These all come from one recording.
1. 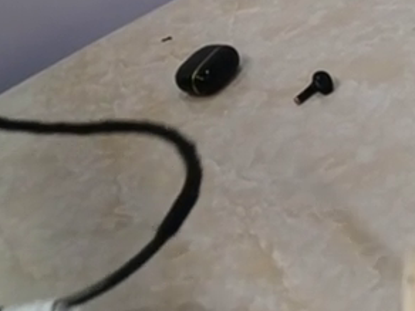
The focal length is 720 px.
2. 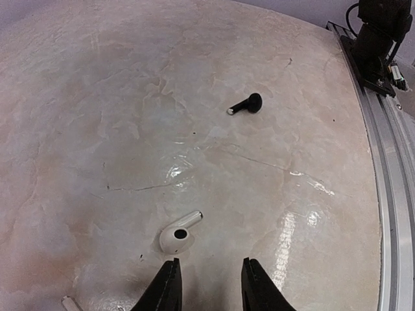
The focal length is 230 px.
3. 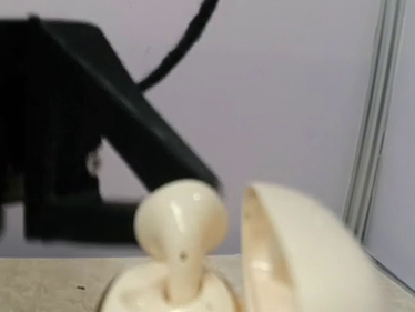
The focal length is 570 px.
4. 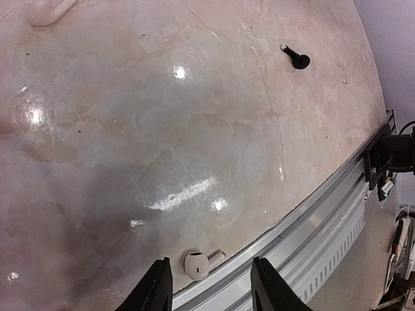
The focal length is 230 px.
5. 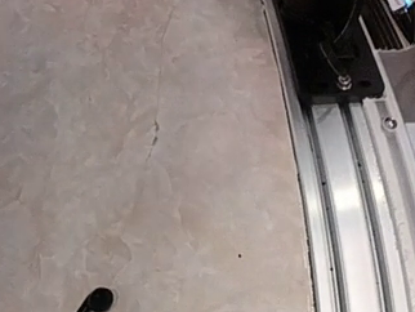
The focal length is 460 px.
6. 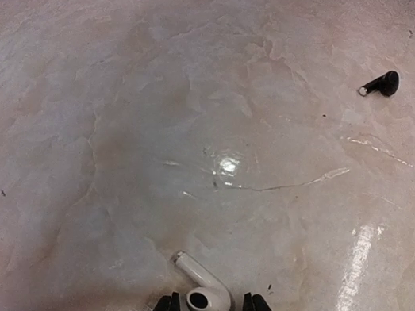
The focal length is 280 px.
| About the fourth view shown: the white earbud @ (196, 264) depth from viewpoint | 13 cm |
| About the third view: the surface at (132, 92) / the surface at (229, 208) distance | 80 cm |
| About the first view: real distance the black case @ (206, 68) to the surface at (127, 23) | 28 cm |
